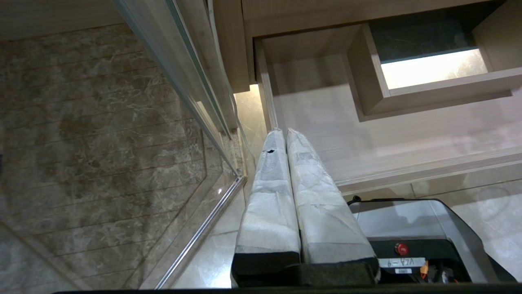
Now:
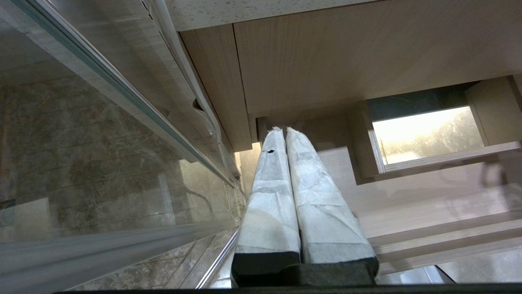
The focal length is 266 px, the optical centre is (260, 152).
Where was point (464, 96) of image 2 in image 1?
[472, 38]
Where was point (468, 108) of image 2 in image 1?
[477, 50]
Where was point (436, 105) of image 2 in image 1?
[442, 46]
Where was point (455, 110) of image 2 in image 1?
[464, 53]
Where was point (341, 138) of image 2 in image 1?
[342, 75]
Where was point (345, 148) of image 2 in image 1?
[346, 86]
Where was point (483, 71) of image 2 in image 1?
out of view
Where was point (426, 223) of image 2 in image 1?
[433, 161]
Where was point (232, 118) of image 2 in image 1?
[227, 26]
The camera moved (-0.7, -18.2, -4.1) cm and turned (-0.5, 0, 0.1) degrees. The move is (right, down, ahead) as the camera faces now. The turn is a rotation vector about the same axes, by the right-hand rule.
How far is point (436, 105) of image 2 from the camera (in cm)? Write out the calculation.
In image 1: (442, 46)
Lens distortion: small
Without the rotation = (442, 46) rotated by (0.5, 0, -0.1) degrees = (442, 43)
Disparity in y = 43 − 105 = -62 px
Pixels from centre = 43 − 152 = -109 px
Depth = (focal length × move down − pixels from centre × move ahead) / disparity = (266 × (-18.2) − (-109) × (-4.1)) / (-62) = (-4841.2 − 446.9) / (-62) = -5288.1 / (-62) = 85.3 cm
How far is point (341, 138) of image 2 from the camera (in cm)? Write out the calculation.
In image 1: (342, 75)
Lens distortion: small
Without the rotation = (342, 75) rotated by (0.5, 0, -0.1) degrees = (342, 72)
Disparity in y = 72 − 138 = -66 px
Pixels from centre = 72 − 152 = -80 px
Depth = (focal length × move down − pixels from centre × move ahead) / disparity = (266 × (-18.2) − (-80) × (-4.1)) / (-66) = (-4841.2 − 328) / (-66) = -5169.2 / (-66) = 78.3 cm
